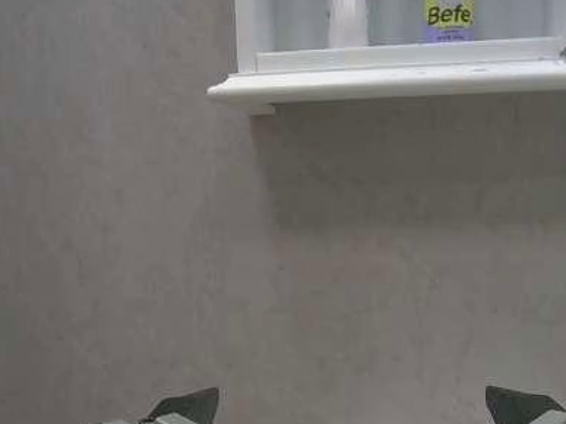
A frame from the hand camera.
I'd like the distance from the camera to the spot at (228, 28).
Somewhere near 63 cm.

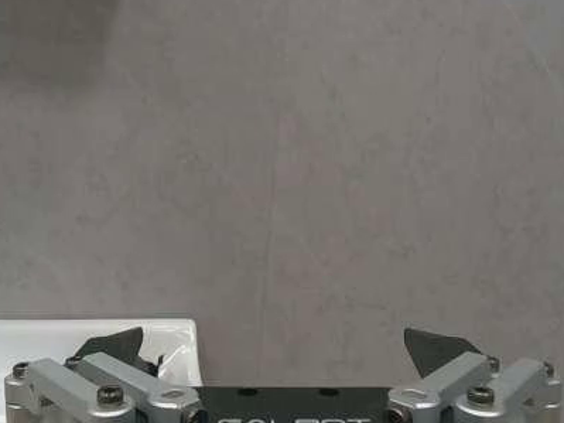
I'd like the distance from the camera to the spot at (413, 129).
Somewhere near 63 cm.

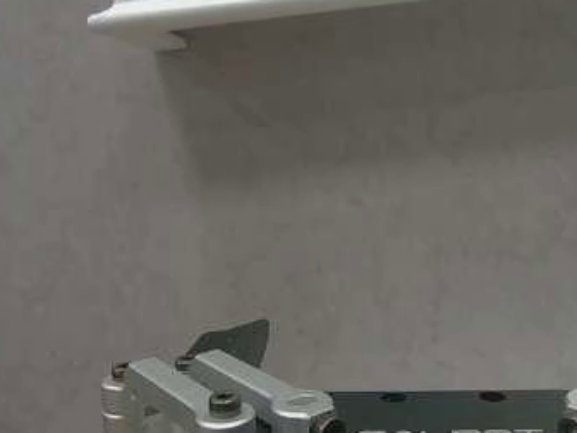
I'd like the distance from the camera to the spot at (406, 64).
Somewhere near 58 cm.

